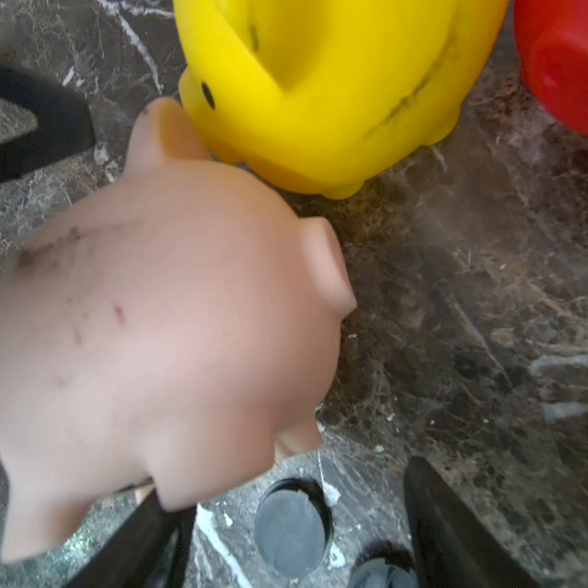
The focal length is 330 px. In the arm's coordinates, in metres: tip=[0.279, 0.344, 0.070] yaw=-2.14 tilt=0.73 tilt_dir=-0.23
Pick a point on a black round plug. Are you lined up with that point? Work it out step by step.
Black round plug: pixel (291, 529)
Spot straight below the gripper: (337, 440)
Offset right in the picture ≈ -0.020 m
Offset up in the picture ≈ -0.034 m
Picture right, in the arm's axes = (cos(yaw), sin(yaw)) = (cos(-2.14), sin(-2.14)) = (-0.539, -0.842)
Picture up, in the arm's axes = (-sin(yaw), cos(yaw)) = (0.842, -0.539)
Move = offset right · picture right + offset up · picture up = -0.020 · (-0.539, -0.842) + (-0.034) · (0.842, -0.539) = (-0.018, 0.035) m
Target = tip + move = (0.279, 0.344) + (-0.018, 0.035) = (0.261, 0.379) m
Distance to move = √((-0.018)² + 0.035²) = 0.039 m
Lined up (within 0.02 m)? 0.039 ≥ 0.02, so no
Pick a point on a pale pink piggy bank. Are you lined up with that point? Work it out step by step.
Pale pink piggy bank: pixel (157, 331)
Spot straight below the gripper: (337, 440)
Offset right in the picture ≈ -0.022 m
Offset up in the picture ≈ 0.037 m
Picture right, in the arm's axes = (cos(yaw), sin(yaw)) = (cos(-2.14), sin(-2.14)) = (-0.539, -0.842)
Picture up, in the arm's axes = (-sin(yaw), cos(yaw)) = (0.842, -0.539)
Move = offset right · picture right + offset up · picture up = -0.022 · (-0.539, -0.842) + 0.037 · (0.842, -0.539) = (0.043, -0.001) m
Target = tip + move = (0.279, 0.344) + (0.043, -0.001) = (0.322, 0.343) m
Distance to move = √(0.043² + (-0.001)²) = 0.043 m
Lined up (within 0.02 m)? 0.043 ≥ 0.02, so no
